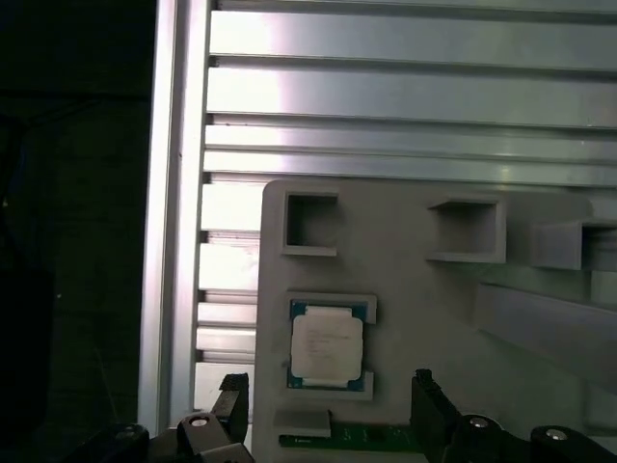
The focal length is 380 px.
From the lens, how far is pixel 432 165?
258 millimetres

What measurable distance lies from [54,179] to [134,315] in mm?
460

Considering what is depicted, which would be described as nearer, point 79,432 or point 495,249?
point 495,249

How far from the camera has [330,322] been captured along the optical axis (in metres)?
0.234

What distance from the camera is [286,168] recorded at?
0.259 metres

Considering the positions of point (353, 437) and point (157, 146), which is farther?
point (157, 146)

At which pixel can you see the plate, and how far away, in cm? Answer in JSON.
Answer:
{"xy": [424, 309], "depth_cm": 24.8}

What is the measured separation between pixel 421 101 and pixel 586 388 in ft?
0.721

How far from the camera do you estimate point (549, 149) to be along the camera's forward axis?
0.846 ft

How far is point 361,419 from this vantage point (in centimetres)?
24.7

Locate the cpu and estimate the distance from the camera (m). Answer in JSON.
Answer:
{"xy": [328, 348], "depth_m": 0.234}

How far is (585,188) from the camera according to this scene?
258 mm

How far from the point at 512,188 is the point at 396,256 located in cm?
9.3

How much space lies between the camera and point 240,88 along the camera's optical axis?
0.852 ft

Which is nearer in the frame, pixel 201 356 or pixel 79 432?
pixel 201 356

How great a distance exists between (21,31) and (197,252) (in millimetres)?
1277

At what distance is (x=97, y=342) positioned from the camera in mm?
1087

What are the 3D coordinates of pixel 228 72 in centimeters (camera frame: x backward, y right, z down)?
(-26.0, -5.3, -11.1)

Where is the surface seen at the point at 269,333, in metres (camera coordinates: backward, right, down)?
(-0.248, -0.024, 0.063)
